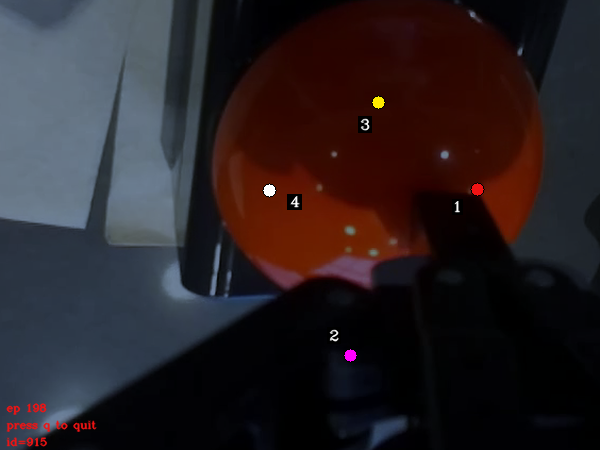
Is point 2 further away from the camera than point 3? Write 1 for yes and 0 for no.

0

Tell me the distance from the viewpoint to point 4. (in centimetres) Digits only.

18.3

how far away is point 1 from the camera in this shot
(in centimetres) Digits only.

17.8

